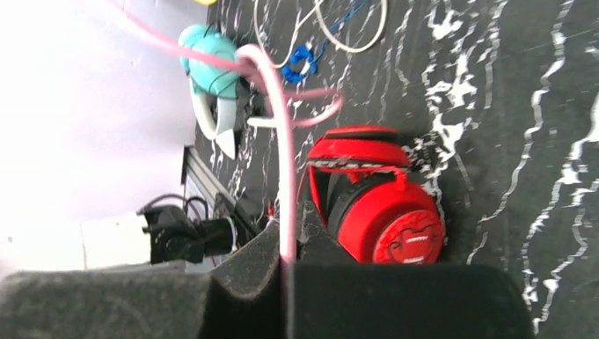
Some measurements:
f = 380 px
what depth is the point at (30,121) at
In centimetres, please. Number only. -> 70.9
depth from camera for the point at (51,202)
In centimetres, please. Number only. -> 78.4
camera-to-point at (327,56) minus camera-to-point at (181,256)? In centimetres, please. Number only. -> -14.1
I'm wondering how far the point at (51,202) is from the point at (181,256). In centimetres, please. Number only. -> 39.7
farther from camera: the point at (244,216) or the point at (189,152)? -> point at (189,152)
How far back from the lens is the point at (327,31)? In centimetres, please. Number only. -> 41.0
